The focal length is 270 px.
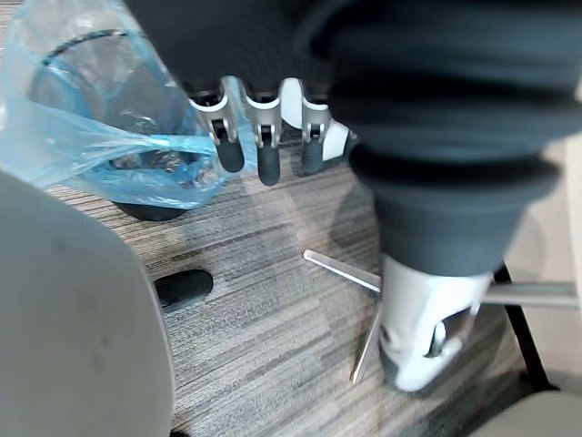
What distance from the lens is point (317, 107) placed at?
121 millimetres

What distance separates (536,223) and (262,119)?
79.8 cm

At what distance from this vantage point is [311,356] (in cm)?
61.9

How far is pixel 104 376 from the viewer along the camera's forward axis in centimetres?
12.7

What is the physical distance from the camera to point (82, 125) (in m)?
0.221

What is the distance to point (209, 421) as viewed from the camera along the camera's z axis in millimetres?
519

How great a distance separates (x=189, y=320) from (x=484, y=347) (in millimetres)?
862

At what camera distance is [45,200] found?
0.499ft

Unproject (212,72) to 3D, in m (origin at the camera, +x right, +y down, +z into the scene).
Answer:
(-0.023, -0.041, 0.073)

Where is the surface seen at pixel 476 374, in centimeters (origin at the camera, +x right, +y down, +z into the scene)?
(52.3, 43.9, 80.2)

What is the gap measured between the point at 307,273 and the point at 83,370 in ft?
1.784

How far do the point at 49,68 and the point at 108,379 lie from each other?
13.54 inches

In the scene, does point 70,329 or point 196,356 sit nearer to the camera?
point 70,329

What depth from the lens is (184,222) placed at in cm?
55.5

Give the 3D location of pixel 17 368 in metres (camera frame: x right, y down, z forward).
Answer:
(-0.104, 0.053, 0.099)

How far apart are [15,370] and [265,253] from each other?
1.698 feet

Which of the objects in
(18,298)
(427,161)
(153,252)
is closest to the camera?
(427,161)

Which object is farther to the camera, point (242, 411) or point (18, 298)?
point (242, 411)

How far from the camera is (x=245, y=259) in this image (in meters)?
0.595

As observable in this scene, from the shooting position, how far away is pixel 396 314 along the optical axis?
75mm

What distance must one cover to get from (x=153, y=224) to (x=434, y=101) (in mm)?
574

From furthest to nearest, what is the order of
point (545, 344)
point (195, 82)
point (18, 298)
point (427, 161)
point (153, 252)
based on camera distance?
point (545, 344) > point (153, 252) > point (18, 298) > point (195, 82) > point (427, 161)

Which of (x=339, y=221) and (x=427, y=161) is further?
(x=339, y=221)
